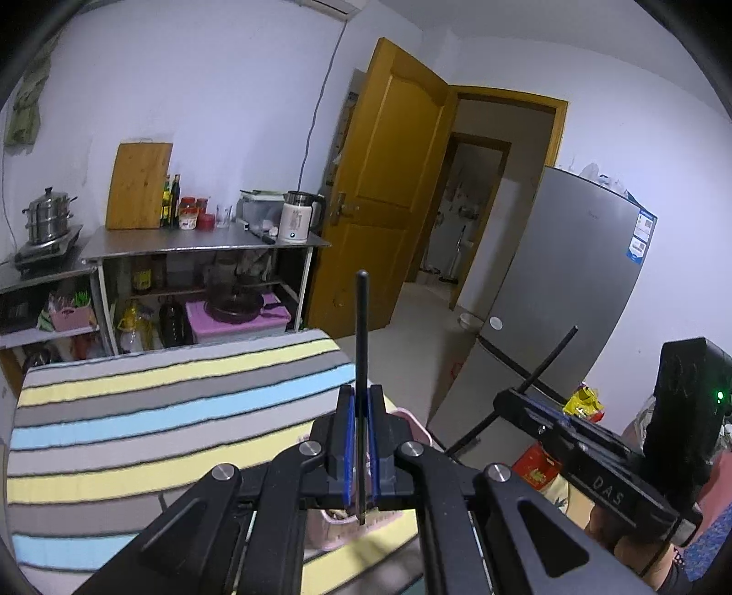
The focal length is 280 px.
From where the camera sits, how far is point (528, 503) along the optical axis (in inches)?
2.01

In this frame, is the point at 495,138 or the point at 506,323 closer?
the point at 506,323

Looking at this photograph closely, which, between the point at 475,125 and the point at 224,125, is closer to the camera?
the point at 224,125

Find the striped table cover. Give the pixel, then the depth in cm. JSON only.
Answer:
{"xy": [138, 413], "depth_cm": 33.9}

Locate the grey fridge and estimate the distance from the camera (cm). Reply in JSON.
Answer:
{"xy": [573, 284], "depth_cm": 79.9}

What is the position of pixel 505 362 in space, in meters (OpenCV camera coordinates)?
(0.593, 0.177, 1.051)

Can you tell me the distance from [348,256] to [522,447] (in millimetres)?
1400

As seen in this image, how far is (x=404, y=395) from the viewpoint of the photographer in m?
1.672

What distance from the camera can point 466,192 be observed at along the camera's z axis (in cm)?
344.6

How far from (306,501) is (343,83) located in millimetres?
1997

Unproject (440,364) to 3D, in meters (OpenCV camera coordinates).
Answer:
(0.593, 0.337, 2.074)

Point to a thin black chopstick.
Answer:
[362,330]

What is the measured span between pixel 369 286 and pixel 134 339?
1529 millimetres

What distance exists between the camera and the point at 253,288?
151.0 centimetres

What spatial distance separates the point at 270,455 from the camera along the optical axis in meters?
0.375

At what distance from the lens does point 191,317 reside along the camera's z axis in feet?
4.018

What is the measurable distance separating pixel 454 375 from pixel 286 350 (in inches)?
63.76

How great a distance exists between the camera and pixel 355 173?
4.531 feet

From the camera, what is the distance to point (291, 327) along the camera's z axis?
157.1 centimetres

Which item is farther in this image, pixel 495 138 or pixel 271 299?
pixel 495 138
